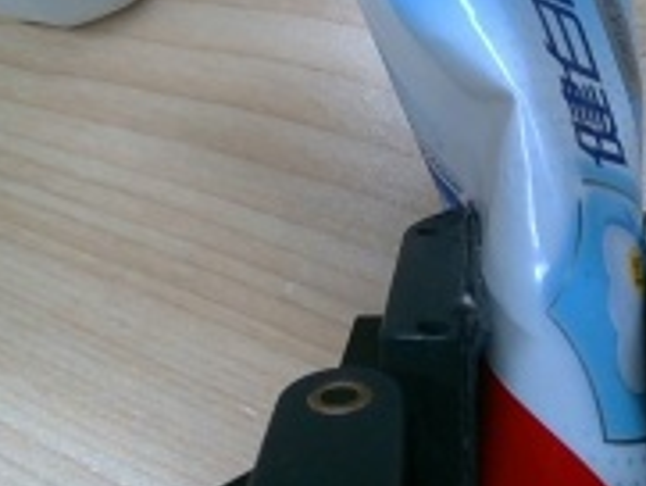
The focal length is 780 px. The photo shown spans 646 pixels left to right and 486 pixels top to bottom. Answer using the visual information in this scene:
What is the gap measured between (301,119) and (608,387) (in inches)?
3.57

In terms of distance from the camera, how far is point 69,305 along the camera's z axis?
0.495ft

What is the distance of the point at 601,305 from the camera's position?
3.04 inches

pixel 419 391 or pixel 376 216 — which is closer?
pixel 419 391

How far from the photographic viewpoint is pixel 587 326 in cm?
7.7

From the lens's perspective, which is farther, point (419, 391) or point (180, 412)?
point (180, 412)

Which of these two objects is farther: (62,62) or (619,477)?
(62,62)

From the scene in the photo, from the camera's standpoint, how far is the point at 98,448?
14.2cm

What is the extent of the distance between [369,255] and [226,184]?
0.03m

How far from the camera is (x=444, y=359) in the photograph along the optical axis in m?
0.07

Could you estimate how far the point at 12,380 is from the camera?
5.87 inches

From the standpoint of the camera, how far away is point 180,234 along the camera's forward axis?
150 millimetres

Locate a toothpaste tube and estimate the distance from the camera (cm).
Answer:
(530, 159), 7.8 cm

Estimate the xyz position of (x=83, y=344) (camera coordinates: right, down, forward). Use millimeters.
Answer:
(-41, 18, 148)

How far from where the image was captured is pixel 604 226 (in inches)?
3.10

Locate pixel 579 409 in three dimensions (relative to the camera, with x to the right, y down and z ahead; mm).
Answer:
(26, 17, 75)

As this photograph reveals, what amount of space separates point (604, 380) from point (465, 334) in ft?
0.05
